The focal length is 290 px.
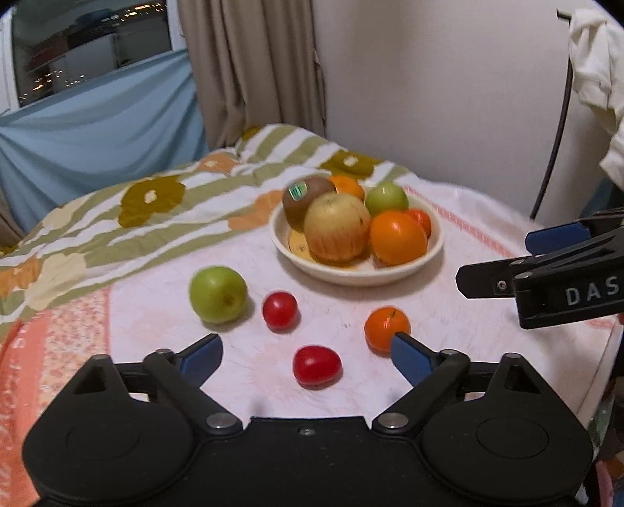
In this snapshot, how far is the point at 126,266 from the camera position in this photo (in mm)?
651

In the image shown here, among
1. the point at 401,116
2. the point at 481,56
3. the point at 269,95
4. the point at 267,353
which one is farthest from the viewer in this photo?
the point at 269,95

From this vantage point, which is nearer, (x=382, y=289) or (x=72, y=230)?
(x=382, y=289)

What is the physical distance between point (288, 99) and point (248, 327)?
139.0cm

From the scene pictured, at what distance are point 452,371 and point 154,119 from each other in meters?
1.55

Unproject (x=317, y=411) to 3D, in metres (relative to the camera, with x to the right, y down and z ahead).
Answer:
(0.007, 0.101, 0.193)

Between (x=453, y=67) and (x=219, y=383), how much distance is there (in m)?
1.07

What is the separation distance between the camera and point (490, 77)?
2.021ft

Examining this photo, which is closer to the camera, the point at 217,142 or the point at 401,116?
the point at 401,116

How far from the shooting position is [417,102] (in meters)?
0.92

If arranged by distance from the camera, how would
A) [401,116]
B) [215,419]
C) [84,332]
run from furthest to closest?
[401,116] > [84,332] > [215,419]

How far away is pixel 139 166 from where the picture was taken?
1231 mm

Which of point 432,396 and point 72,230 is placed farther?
point 72,230

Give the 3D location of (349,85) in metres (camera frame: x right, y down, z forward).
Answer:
(0.197, -0.868, 1.150)

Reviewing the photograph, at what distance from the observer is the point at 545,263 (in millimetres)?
89

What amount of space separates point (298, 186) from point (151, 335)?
229 mm

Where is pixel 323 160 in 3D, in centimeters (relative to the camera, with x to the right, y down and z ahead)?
(5.8, -40.9, 102.7)

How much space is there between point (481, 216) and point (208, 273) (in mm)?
368

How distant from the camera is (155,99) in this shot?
1101mm

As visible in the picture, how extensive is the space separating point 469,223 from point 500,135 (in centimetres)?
62.4

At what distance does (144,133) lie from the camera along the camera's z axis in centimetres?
116.7

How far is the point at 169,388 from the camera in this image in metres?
0.07

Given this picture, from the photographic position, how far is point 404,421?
6.1 centimetres
